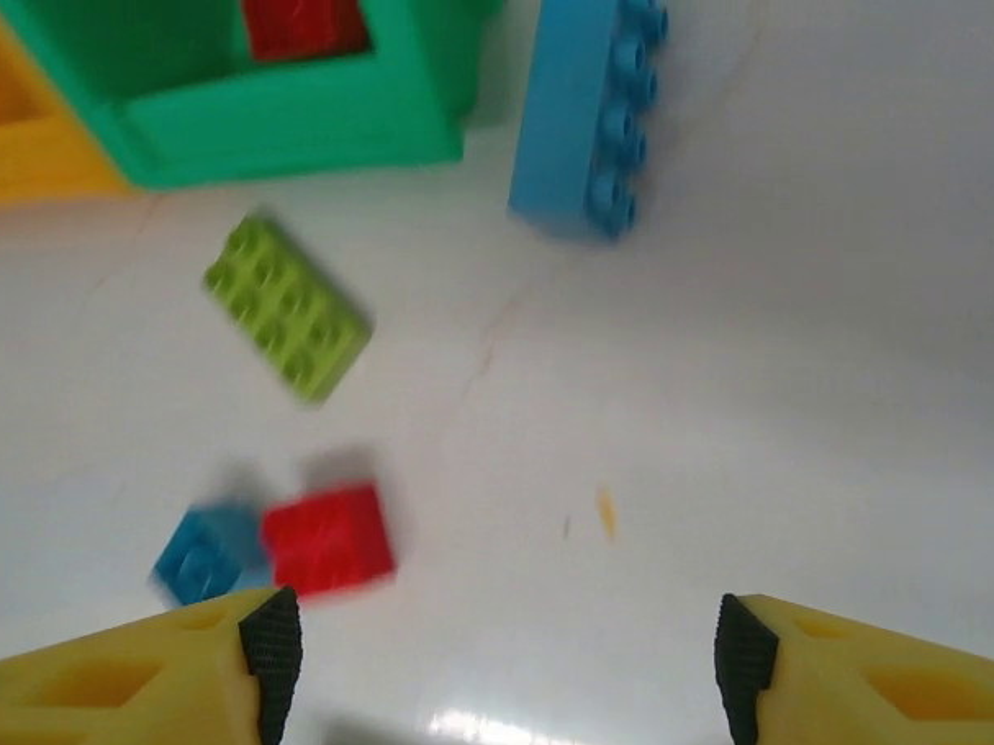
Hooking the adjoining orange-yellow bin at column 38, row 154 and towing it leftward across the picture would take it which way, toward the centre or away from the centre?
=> away from the centre
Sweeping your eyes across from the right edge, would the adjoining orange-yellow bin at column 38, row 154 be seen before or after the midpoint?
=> after
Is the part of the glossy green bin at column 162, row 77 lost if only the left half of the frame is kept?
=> no
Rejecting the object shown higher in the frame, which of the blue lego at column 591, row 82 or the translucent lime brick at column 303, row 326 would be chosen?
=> the translucent lime brick
